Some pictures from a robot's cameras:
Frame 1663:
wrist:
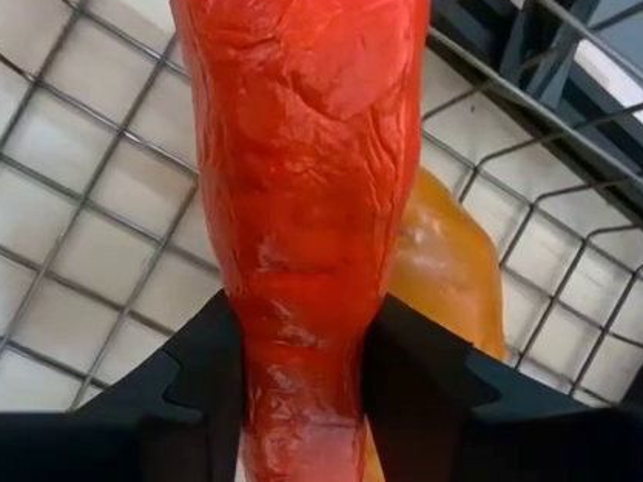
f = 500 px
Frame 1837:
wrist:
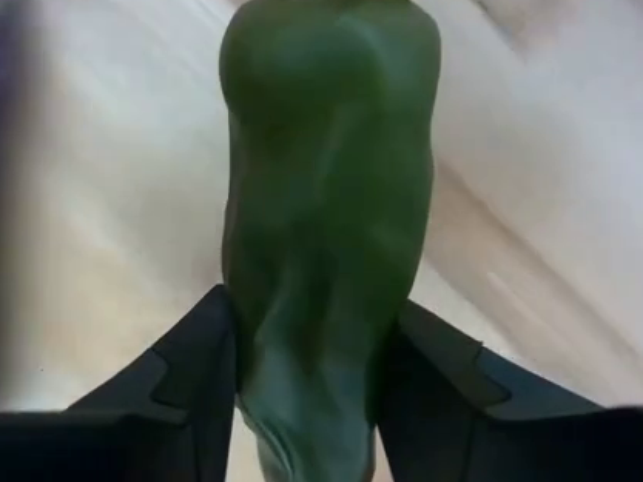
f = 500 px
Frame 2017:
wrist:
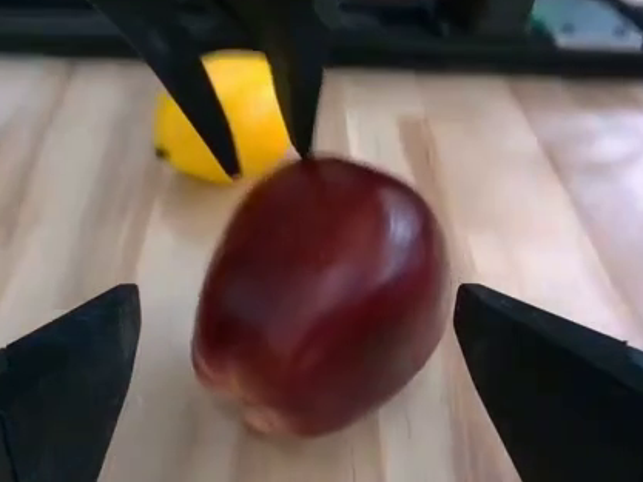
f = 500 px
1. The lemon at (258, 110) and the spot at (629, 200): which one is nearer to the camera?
the lemon at (258, 110)
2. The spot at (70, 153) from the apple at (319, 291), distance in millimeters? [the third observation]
173 mm
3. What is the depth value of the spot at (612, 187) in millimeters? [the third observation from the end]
210 mm
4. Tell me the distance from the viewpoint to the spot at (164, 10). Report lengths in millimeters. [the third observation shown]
105 mm
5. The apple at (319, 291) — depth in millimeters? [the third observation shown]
116 mm
